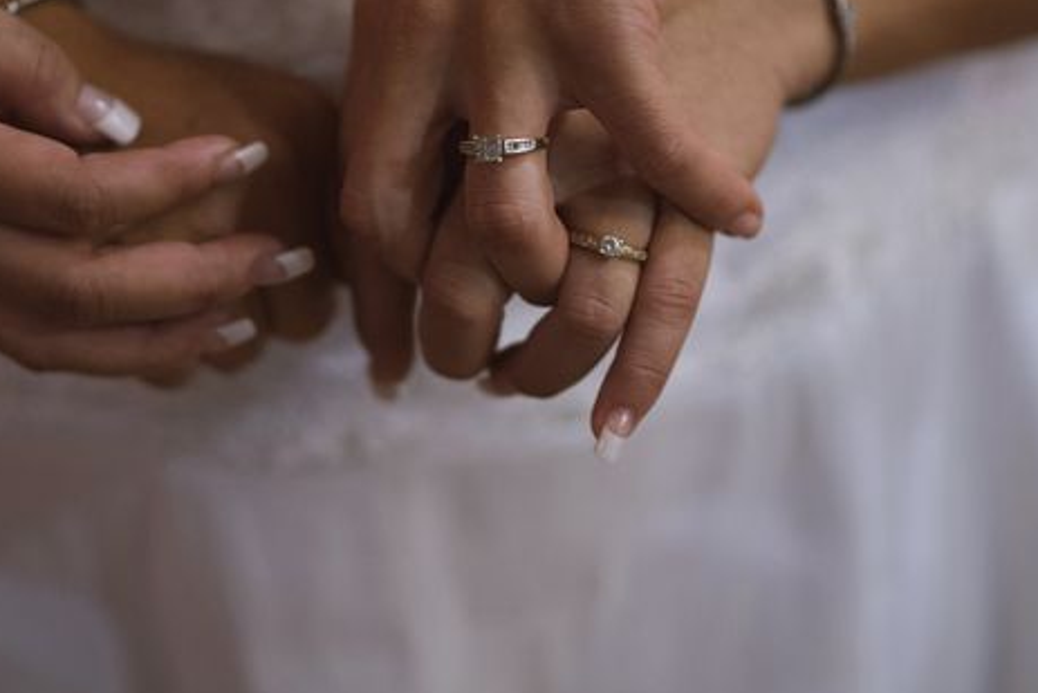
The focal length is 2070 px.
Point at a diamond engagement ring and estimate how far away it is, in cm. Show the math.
Pixel: (498, 146)
Endpoints: (460, 151), (548, 144)
Size in pixels = √((548 − 460)² + (151 − 144)²) = 88 px
Physical size ≈ 2.0 cm
Distance from the camera = focal length × physical size / size in pixels = 2070 × 2.0 / 88 = 47.0 cm
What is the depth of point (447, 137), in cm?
50.1
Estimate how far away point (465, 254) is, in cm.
48.9
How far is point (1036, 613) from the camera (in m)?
0.713
